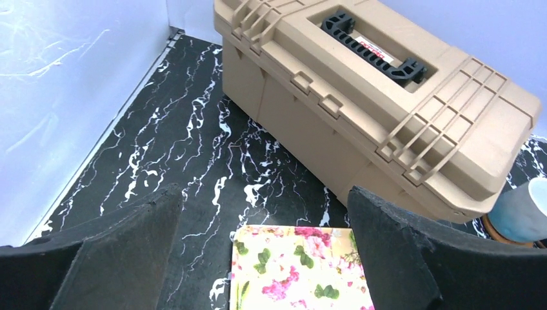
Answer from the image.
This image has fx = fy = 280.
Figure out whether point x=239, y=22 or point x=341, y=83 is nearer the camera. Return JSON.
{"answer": "point x=341, y=83"}
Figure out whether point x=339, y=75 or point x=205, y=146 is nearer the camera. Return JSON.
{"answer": "point x=339, y=75"}
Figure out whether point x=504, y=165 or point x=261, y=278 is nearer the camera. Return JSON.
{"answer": "point x=504, y=165"}
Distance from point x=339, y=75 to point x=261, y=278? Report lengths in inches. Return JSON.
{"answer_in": 11.1}
